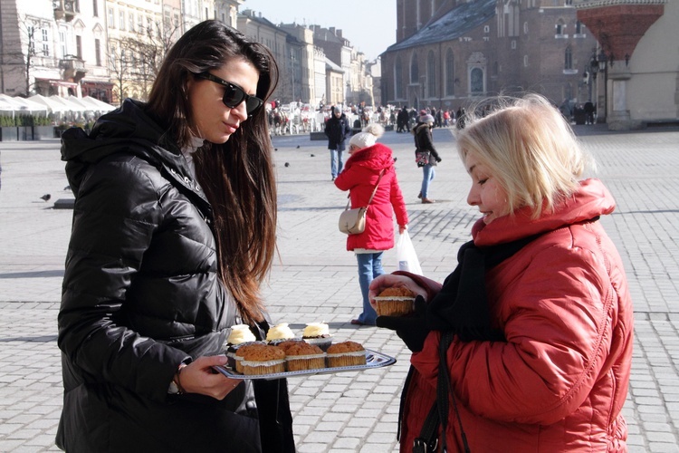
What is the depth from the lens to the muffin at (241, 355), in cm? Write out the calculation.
Edge pixels: (262, 342), (237, 372)
Physical size across the line of sight ≈ 9.5 cm
Apparent size = √((262 - 237)² + (372 - 342)²) = 39 px
Focal length ≈ 900 px
Depth = focal length · physical size / apparent size = 900 · 9.5 / 39 = 219.2 cm
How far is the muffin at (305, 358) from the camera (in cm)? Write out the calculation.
Edge pixels: (285, 356), (325, 356)
Physical size across the line of sight ≈ 10.4 cm
Apparent size = 325 - 285 = 40 px
Depth = focal length · physical size / apparent size = 900 · 10.4 / 40 = 234.0 cm
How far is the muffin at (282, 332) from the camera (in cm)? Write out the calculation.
Edge pixels: (265, 339), (294, 333)
Physical size across the line of sight ≈ 8.1 cm
Apparent size = √((294 - 265)² + (339 - 333)²) = 30 px
Depth = focal length · physical size / apparent size = 900 · 8.1 / 30 = 243.0 cm
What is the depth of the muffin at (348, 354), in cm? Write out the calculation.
Edge pixels: (326, 355), (365, 352)
Physical size across the line of sight ≈ 10.3 cm
Apparent size = √((365 - 326)² + (355 - 352)²) = 39 px
Depth = focal length · physical size / apparent size = 900 · 10.3 / 39 = 237.7 cm
